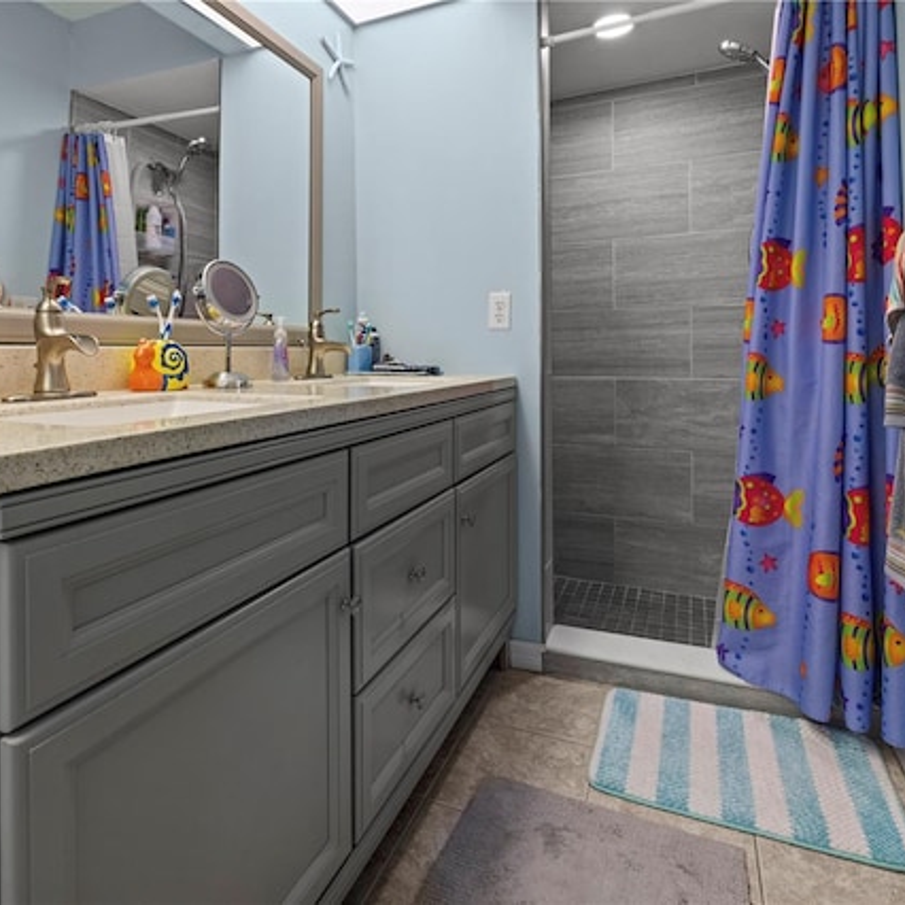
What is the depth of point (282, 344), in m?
1.945
